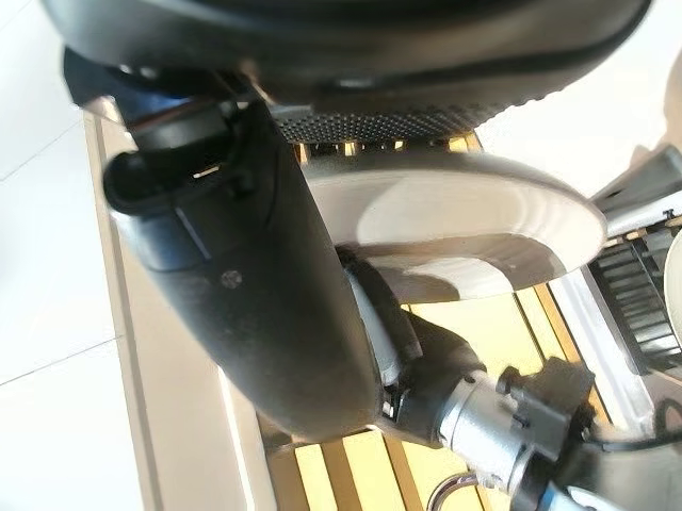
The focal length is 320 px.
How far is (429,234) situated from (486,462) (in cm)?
14.3

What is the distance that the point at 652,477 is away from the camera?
17.1 cm

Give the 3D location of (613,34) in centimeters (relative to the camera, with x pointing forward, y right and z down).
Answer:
(7.4, 6.3, -5.4)

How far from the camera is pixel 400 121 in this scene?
9.0cm

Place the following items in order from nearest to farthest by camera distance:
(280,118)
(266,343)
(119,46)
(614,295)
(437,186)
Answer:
(119,46) → (266,343) → (280,118) → (437,186) → (614,295)

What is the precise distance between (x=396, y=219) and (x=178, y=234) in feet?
0.483

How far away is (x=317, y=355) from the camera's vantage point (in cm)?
6.5

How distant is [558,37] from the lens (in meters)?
0.071

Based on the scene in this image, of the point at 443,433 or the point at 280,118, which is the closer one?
the point at 280,118

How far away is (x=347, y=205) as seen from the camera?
135mm

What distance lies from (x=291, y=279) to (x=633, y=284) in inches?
22.79

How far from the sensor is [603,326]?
0.503 meters

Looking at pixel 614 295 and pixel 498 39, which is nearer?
pixel 498 39

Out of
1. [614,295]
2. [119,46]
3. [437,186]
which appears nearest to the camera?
[119,46]

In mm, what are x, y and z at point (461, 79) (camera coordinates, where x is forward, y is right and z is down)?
(64, 24, -37)

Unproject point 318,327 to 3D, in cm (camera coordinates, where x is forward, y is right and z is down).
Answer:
(6.2, -0.4, 1.2)

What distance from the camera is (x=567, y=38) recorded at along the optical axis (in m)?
0.071

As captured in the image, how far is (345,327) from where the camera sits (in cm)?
6.7

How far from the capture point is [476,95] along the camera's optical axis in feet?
0.233

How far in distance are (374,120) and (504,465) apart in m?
0.210

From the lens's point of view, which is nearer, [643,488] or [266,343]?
[266,343]

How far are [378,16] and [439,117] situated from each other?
3.7 centimetres
